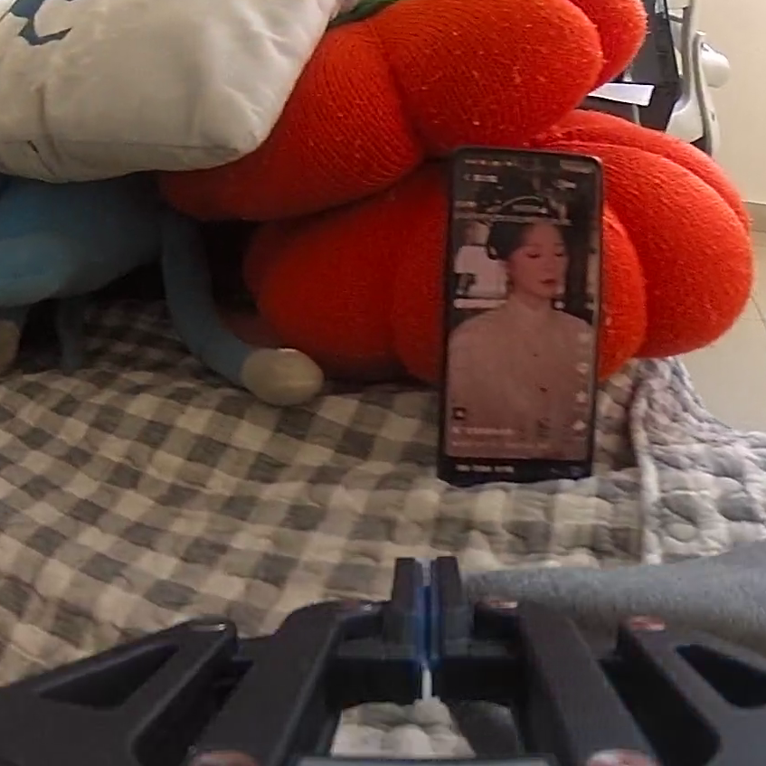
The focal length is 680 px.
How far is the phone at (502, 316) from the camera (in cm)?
32.2
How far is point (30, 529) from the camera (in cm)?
27.7
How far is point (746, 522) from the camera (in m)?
0.27
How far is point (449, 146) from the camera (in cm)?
35.0
